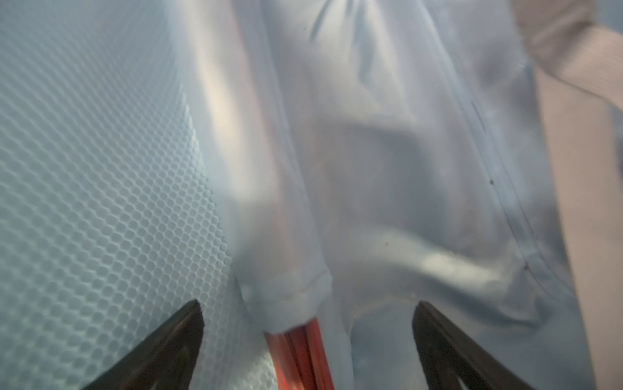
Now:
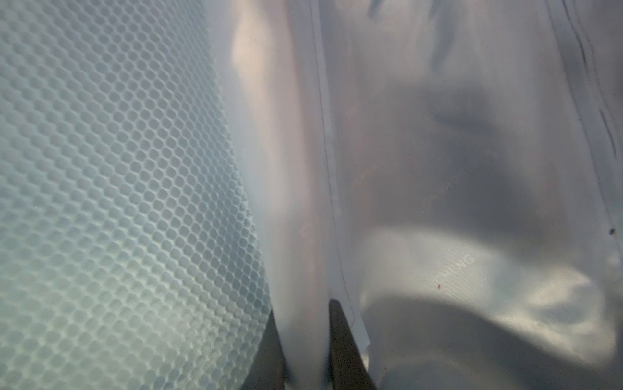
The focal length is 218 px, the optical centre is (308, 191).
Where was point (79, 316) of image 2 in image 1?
[108, 154]
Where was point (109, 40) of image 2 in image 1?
out of view
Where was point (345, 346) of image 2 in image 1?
on the gripper
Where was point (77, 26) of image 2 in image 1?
out of view
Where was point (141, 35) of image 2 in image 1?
out of view
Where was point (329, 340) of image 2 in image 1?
moved
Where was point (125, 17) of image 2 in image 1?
out of view
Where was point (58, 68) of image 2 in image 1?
out of view
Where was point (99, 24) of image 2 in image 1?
out of view
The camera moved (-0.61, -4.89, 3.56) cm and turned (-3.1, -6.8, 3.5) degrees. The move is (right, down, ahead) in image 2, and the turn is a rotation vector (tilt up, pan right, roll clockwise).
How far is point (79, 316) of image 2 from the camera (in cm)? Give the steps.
Same point in image 1: (108, 154)
Lens distortion: small, but non-square pixels can throw off triangulation
Depth by eye: about 6.4 cm
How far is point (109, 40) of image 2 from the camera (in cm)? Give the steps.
Same point in image 1: out of view, so can't triangulate
Depth by eye: about 7.5 cm
